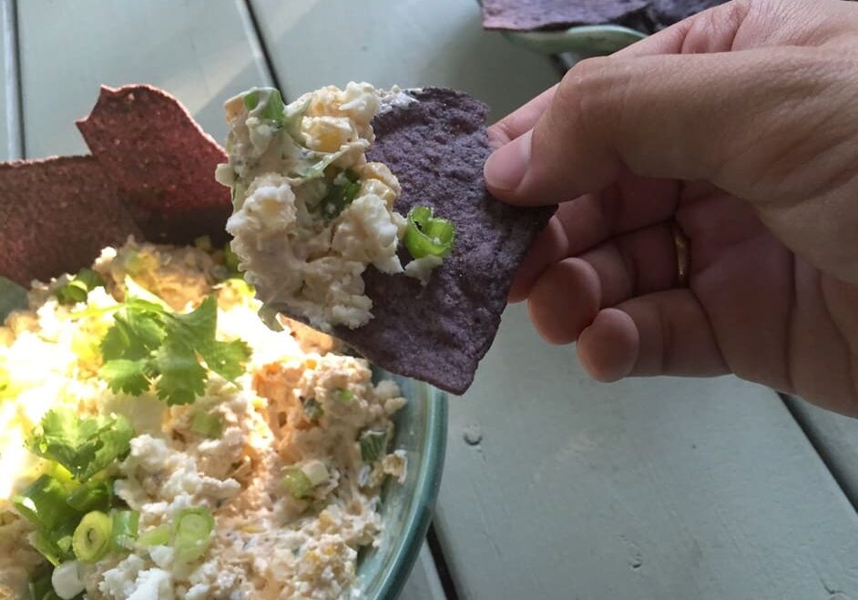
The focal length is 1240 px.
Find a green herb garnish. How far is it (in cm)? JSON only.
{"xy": [168, 350], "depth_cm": 25.2}
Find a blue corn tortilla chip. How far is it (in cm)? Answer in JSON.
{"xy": [476, 255], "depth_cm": 22.8}
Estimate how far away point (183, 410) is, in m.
0.253
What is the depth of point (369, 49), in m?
0.347
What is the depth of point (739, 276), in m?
0.271
